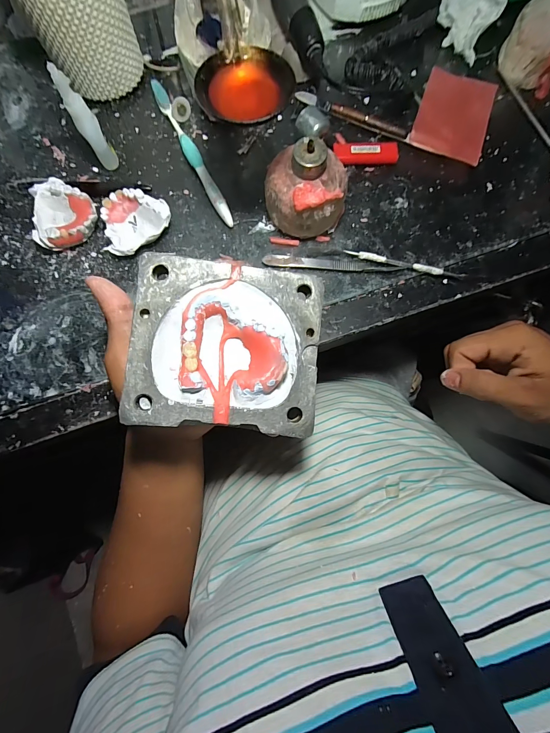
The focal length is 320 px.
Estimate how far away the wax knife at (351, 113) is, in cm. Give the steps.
Edges: (294, 93), (407, 137)
Physical size parallel to the image plane ≈ 13.3 cm
Size in the image = √((407 − 294)² + (137 − 93)²) = 121 px
Distance = focal length × physical size / size in the image = 320 × 13.3 / 121 = 35.2 cm
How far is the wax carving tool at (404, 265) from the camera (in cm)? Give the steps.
Edges: (343, 250), (463, 278)
Physical size parallel to the image plane ≈ 12.1 cm
Size in the image = √((463 − 343)² + (278 − 250)²) = 123 px
Distance = focal length × physical size / size in the image = 320 × 12.1 / 123 = 31.5 cm
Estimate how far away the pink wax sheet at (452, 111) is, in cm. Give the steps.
Edges: (466, 77), (441, 155)
Physical size parallel to the image plane ≈ 9.0 cm
Size in the image = √((466 − 441)² + (155 − 77)²) = 82 px
Distance = focal length × physical size / size in the image = 320 × 9.0 / 82 = 35.1 cm
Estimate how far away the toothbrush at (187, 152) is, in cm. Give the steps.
Edges: (151, 79), (232, 227)
Physical size parallel to the image plane ≈ 17.9 cm
Size in the image = √((232 − 151)² + (227 − 79)²) = 169 px
Distance = focal length × physical size / size in the image = 320 × 17.9 / 169 = 33.9 cm
